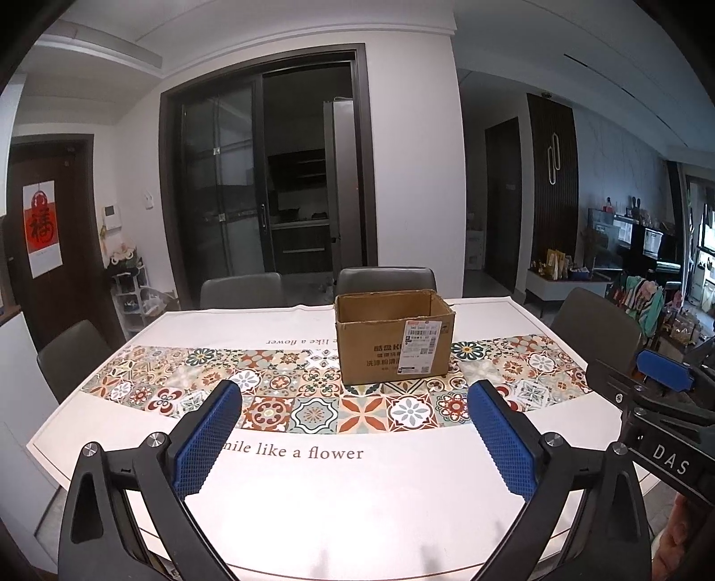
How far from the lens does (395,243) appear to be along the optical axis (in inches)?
67.20

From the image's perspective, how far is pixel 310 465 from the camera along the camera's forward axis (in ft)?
1.245

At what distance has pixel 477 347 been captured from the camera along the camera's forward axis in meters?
0.665

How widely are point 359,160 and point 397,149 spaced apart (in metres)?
0.253

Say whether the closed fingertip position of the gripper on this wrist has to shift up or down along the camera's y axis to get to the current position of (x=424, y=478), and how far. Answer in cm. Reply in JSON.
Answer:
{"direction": "down", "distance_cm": 22.7}

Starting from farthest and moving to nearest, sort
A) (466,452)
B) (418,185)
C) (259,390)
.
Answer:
1. (418,185)
2. (259,390)
3. (466,452)

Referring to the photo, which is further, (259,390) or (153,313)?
(153,313)

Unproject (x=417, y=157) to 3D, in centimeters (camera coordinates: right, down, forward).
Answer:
(38.7, -89.7, 149.0)

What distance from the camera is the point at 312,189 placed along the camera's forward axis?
11.821ft

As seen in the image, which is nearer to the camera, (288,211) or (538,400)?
(538,400)

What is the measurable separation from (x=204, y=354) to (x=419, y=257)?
55.86 inches

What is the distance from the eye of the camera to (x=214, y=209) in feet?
5.719

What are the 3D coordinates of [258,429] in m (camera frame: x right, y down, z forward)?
(-0.177, 0.233, 0.450)

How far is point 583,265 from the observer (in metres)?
2.274

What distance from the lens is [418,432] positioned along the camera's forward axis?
1.417ft

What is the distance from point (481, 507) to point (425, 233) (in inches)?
63.15

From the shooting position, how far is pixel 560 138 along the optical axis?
1.871 meters

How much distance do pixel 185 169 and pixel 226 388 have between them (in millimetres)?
2200

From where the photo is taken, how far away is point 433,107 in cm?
134.7

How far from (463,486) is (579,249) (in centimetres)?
325.4

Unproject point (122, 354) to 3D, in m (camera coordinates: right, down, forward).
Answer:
(-0.796, 0.174, 0.681)

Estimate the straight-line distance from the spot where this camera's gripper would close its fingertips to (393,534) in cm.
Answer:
29.9

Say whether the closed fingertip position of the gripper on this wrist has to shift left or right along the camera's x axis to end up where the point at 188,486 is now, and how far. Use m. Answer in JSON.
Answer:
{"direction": "left", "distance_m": 0.053}

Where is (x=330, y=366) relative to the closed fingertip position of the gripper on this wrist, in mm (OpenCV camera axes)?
(-55, 114, 508)

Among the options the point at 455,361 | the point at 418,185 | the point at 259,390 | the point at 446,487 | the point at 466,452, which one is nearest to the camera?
the point at 446,487

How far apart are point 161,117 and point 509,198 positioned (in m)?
3.642

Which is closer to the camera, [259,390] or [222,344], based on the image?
[259,390]
